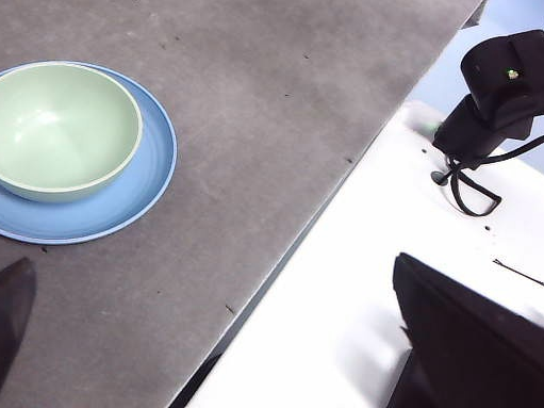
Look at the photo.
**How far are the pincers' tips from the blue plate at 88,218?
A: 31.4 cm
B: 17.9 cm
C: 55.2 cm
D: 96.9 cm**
A: 31.4 cm

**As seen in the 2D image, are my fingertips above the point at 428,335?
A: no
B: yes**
B: yes

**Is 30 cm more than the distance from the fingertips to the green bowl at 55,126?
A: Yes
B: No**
B: No

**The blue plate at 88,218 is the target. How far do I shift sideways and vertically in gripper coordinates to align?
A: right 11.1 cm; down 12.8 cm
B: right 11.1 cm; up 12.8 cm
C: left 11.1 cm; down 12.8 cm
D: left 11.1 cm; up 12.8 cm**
C: left 11.1 cm; down 12.8 cm

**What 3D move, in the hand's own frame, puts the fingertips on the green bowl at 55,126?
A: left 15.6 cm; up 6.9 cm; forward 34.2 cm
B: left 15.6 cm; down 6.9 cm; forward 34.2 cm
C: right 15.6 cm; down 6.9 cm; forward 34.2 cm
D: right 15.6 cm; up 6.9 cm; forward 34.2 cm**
B: left 15.6 cm; down 6.9 cm; forward 34.2 cm

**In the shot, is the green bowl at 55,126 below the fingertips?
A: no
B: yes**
A: no

